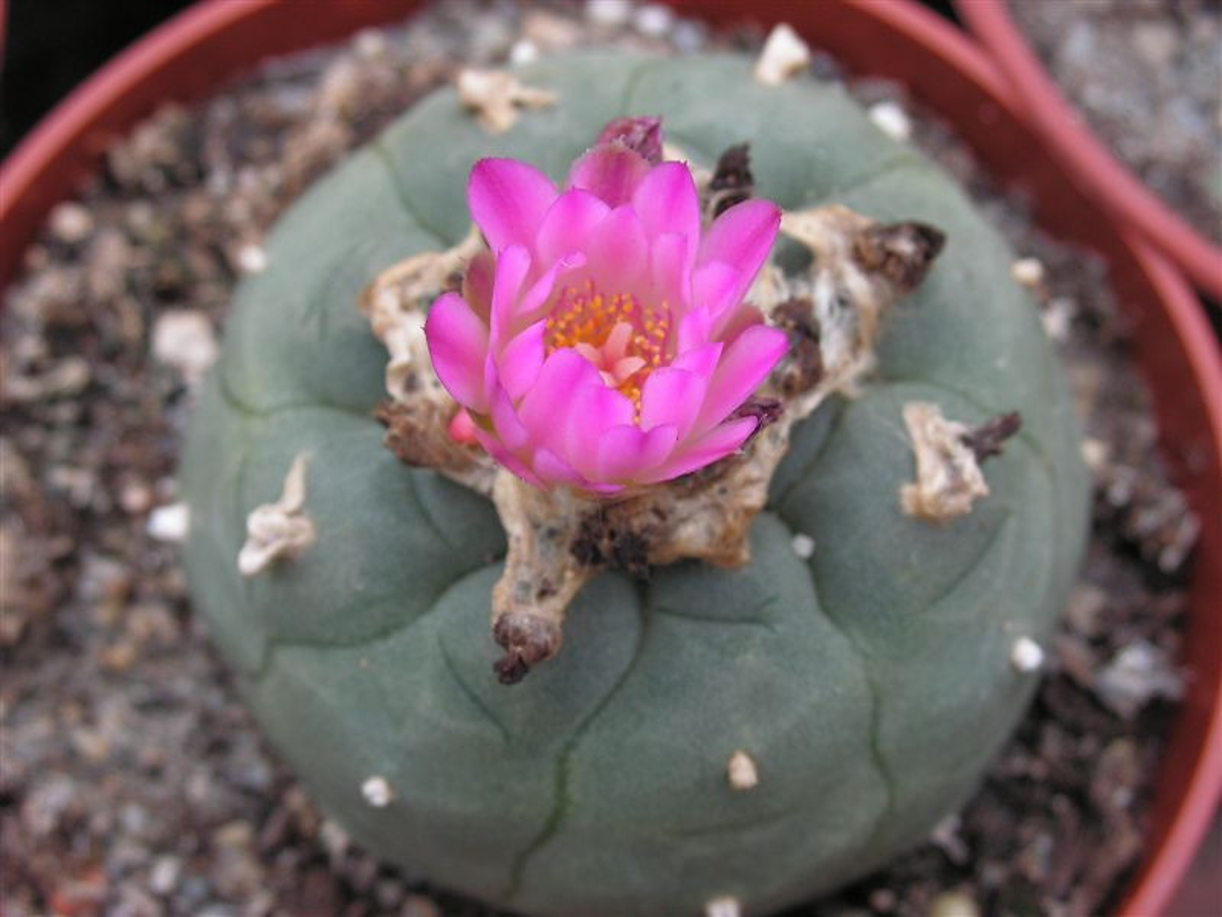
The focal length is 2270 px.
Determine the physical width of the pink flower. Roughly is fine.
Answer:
Around 1 inch.
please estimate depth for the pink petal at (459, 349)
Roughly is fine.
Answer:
Around 6 inches.
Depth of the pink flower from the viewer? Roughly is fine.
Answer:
Around 6 inches.
